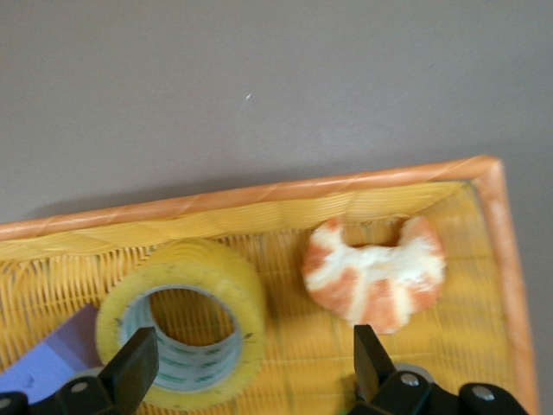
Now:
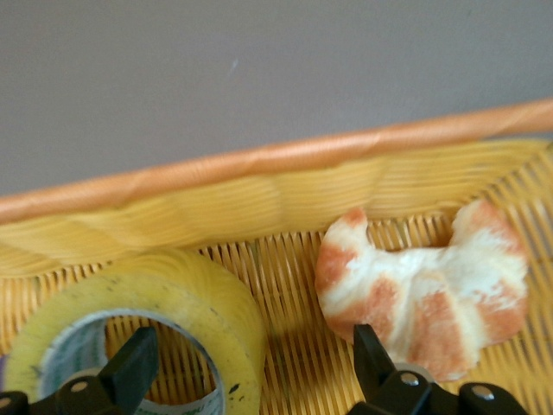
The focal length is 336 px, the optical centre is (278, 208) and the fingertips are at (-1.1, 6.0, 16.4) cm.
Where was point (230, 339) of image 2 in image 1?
[247, 305]
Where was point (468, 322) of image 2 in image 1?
[401, 298]
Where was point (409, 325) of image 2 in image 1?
[363, 299]
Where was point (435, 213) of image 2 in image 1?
[391, 219]
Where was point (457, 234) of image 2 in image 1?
[402, 238]
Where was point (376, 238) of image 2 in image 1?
[348, 236]
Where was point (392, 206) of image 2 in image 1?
[361, 215]
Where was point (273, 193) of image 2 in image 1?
[278, 209]
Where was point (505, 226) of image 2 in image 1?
[434, 235]
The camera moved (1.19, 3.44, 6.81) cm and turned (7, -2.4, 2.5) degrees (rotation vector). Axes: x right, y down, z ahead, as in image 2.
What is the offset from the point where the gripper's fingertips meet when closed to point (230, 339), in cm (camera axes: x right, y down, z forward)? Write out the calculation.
Match in image 1: (247, 305)
Lens distortion: small
Corrected for the turn = (247, 305) rotated by (-7, 2.4, -2.5) degrees = (265, 352)
Disparity in x = 265 − 230 = 35 px
Pixels from centre = 265 − 278 = -13 px
Depth = (focal length × move right − pixels from centre × move ahead) / disparity = (336 × 1.19 − (-13) × 6.81) / 35 = (399.84 − (-88.53)) / 35 = 488.37 / 35 = 14.0 cm
Right of the camera = (x − centre x) × depth / focal length = (230 − 278) × 14.0 / 336 = -2.0 cm
Down from the camera = (y − centre y) × depth / focal length = (339 − 208) × 14.0 / 336 = 5.5 cm
From the fingertips = (right, down, depth) − fingertips = (-2.0, 5.5, 14.0) − (-1.1, 6.0, 16.4) = (-0.9, -0.5, -2.4) cm
Between the fingers? yes
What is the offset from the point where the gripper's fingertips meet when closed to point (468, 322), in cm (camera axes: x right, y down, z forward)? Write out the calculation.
Match in image 1: (401, 298)
Lens distortion: small
Corrected for the turn = (401, 298) rotated by (-7, 2.4, -2.5) degrees = (428, 339)
Disparity in x = 428 − 468 = -40 px
Pixels from centre = 428 − 278 = 150 px
Depth = (focal length × move right − pixels from centre × move ahead) / disparity = (336 × 1.19 − 150 × 6.81) / (-40) = (399.84 − 1021.5) / (-40) = -621.66 / (-40) = 15.5 cm
Right of the camera = (x − centre x) × depth / focal length = (468 − 278) × 15.5 / 336 = 8.8 cm
Down from the camera = (y − centre y) × depth / focal length = (322 − 208) × 15.5 / 336 = 5.3 cm
From the fingertips = (right, down, depth) − fingertips = (8.8, 5.3, 15.5) − (-1.1, 6.0, 16.4) = (9.9, -0.7, -0.9) cm
Between the fingers? no
